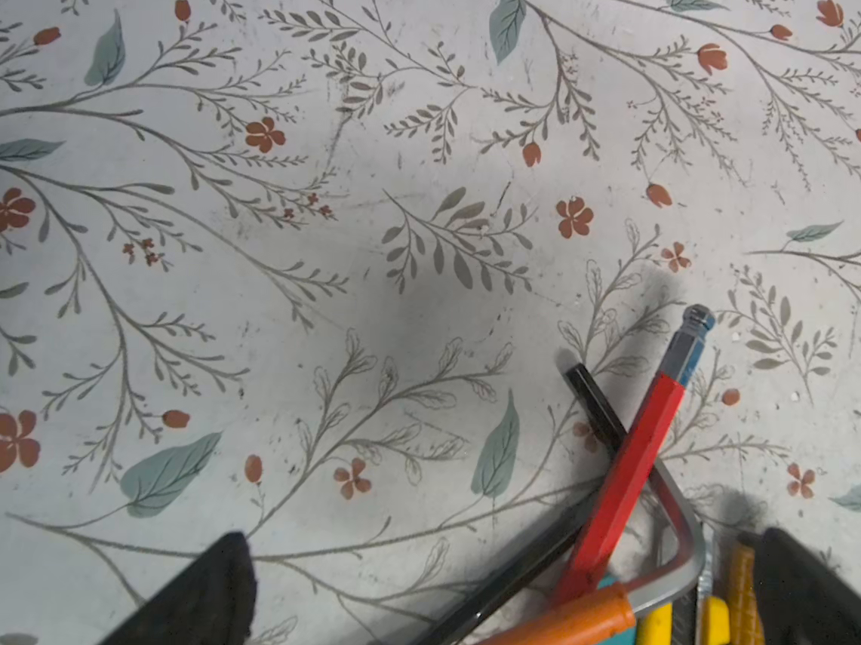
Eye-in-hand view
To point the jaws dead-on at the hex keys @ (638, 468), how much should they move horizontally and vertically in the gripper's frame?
It's 1.9 inches to the right and 1.8 inches down.

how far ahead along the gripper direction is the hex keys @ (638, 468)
About 2.5 inches along the axis.

